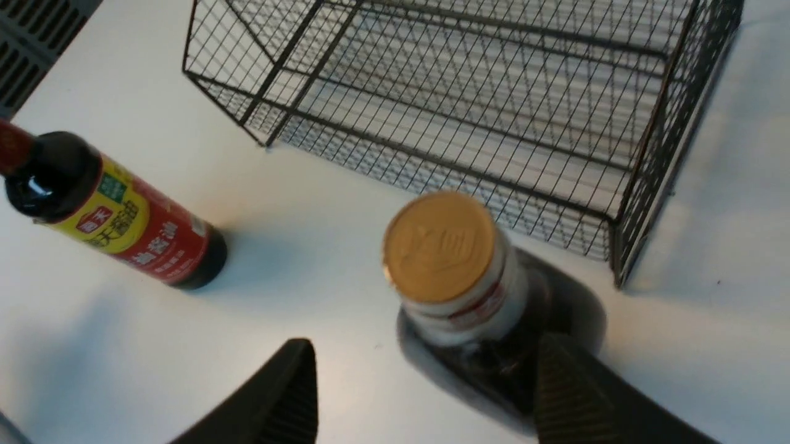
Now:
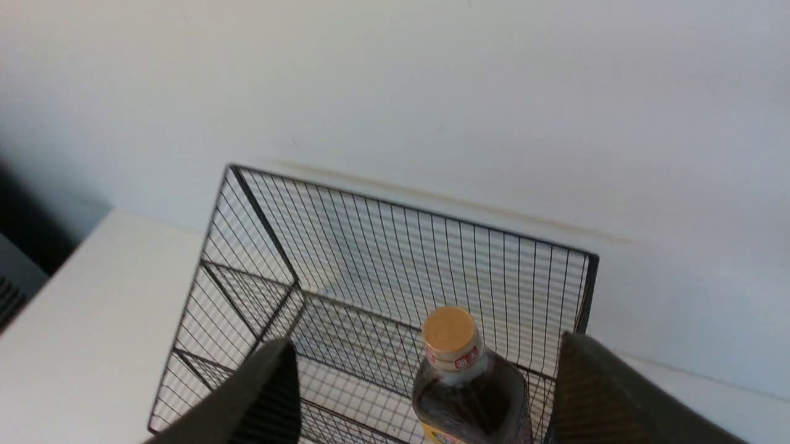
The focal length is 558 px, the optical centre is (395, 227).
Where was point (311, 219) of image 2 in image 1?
out of view
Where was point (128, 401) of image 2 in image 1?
[179, 88]
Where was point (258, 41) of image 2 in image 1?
out of view
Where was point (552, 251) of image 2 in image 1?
out of view
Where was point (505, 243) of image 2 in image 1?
out of view
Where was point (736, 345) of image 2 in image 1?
out of view
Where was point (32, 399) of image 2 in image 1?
[87, 93]
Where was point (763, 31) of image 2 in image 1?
out of view
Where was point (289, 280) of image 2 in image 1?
out of view
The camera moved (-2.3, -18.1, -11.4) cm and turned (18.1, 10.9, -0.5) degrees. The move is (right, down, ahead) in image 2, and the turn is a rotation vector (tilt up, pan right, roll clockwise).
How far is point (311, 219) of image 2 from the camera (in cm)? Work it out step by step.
Match in image 1: out of view, so can't triangulate
Depth ~ 67.6 cm
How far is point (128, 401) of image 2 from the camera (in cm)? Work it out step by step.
Match in image 1: (179, 88)
Lens distortion: small
Corrected for the turn = (179, 88) rotated by (-18.1, -10.9, 0.5) degrees = (54, 261)
Parallax in y = 261 - 401 = -140 px
Pixels from centre = 261 - 227 = 34 px
Depth = (focal length * move down - pixels from centre * move ahead) / parallax = (558 * (-18.1) - 34 * (-11.4)) / (-140) = (-10099.8 - (-387.6)) / (-140) = -9712.2 / (-140) = 69.4 cm
